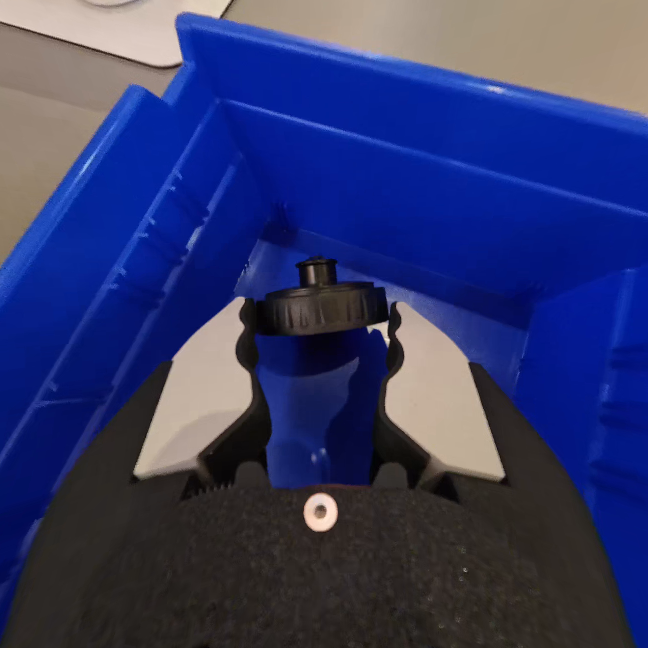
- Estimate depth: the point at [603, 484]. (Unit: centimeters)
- 9.9 centimeters
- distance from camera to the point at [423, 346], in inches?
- 3.8 inches
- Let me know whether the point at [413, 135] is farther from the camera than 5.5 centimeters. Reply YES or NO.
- YES
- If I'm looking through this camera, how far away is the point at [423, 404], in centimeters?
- 7.5 centimeters
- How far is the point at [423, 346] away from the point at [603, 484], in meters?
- 0.084 meters
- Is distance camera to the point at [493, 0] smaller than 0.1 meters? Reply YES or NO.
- NO
